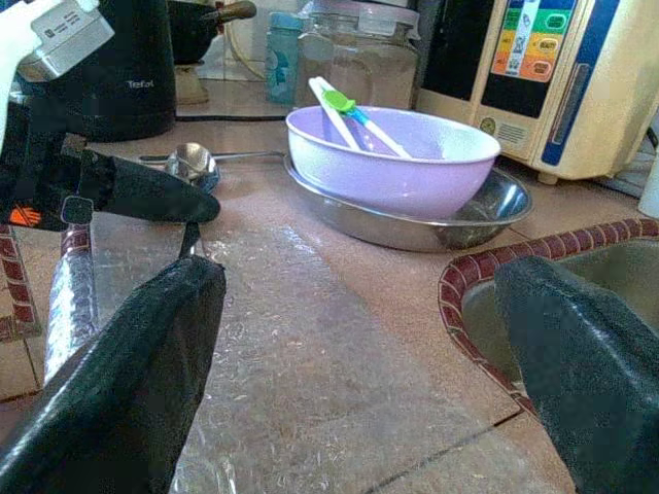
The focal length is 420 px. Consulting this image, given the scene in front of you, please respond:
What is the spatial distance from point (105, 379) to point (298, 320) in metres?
0.14

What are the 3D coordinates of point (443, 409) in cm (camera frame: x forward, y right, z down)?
(15.6, 4.2, 6.4)

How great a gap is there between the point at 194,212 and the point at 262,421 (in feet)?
0.50

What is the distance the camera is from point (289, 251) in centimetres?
25.0

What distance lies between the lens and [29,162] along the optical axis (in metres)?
0.18

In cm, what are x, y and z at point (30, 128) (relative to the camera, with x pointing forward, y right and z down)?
(17.5, -13.0, -4.9)

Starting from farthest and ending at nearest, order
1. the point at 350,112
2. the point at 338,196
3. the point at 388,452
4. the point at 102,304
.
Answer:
the point at 350,112
the point at 338,196
the point at 102,304
the point at 388,452

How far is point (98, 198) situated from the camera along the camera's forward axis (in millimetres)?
209

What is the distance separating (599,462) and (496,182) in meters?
0.29

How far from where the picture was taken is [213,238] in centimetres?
25.5

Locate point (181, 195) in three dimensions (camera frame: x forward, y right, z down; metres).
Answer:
(0.245, -0.090, -0.028)

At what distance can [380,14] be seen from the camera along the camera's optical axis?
1.361 ft

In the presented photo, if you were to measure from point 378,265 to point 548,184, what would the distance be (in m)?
0.28

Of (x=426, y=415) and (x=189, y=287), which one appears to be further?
(x=426, y=415)

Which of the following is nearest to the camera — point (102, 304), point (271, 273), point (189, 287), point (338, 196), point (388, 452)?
point (189, 287)

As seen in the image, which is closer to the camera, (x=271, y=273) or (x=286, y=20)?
(x=271, y=273)

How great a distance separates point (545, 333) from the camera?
0.264ft

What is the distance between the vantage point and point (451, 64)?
1.561ft

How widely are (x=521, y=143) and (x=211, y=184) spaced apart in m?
0.31

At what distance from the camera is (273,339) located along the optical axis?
18.1 cm

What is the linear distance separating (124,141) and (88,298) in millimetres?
265

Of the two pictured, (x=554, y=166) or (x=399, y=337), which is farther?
(x=554, y=166)

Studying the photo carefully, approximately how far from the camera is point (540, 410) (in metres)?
0.08
